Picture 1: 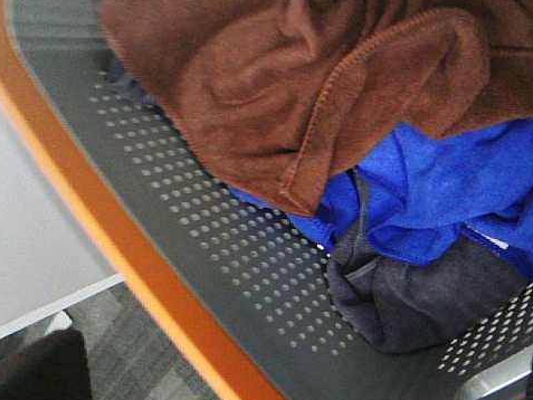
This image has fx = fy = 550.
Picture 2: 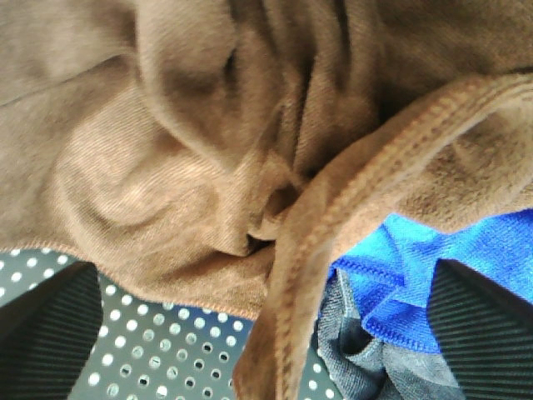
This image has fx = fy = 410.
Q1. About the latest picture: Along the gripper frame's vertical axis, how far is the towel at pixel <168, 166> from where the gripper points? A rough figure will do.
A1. up 0.02 m

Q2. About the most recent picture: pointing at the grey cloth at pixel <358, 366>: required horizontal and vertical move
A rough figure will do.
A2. right 0.05 m, then down 0.11 m

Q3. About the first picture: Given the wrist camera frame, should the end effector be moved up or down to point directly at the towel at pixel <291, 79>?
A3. up

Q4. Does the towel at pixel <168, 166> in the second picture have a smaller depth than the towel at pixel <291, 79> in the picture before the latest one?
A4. yes

